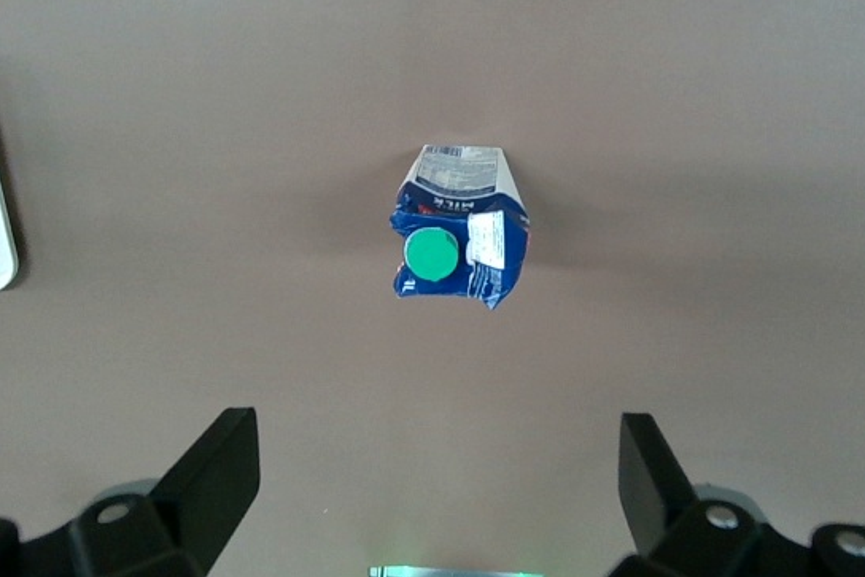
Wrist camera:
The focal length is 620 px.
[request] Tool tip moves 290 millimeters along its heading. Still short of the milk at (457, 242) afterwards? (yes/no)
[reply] no
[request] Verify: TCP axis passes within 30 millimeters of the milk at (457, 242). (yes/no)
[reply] yes
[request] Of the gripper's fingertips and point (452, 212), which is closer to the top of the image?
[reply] point (452, 212)
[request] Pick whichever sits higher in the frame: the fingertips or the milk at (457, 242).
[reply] the milk at (457, 242)
